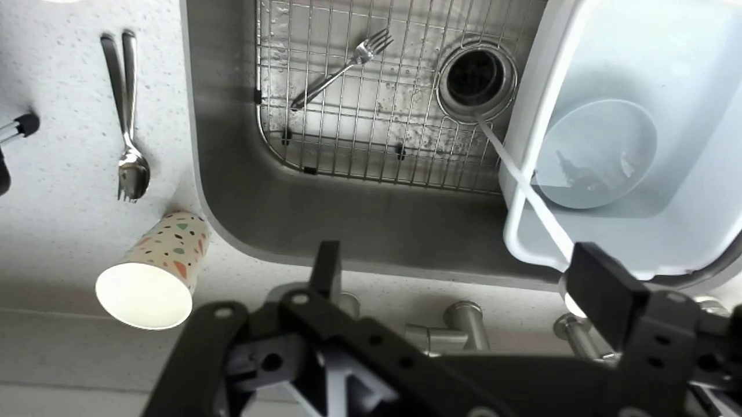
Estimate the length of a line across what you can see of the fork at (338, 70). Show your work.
True span ≈ 18.3 cm
Edges: (291, 104), (389, 34)
Span in pixels = √((389 − 291)² + (104 − 34)²) = 120 px
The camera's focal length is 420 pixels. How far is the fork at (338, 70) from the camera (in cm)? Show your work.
Depth = focal length × true span ÷ span in pixels = 420 × 18.3 ÷ 120 = 64.0 cm
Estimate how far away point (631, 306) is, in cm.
12.4
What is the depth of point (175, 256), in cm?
42.3
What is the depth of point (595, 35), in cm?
57.2
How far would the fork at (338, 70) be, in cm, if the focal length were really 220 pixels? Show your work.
Depth = focal length × true span ÷ span in pixels = 220 × 18.3 ÷ 120 = 33.5 cm
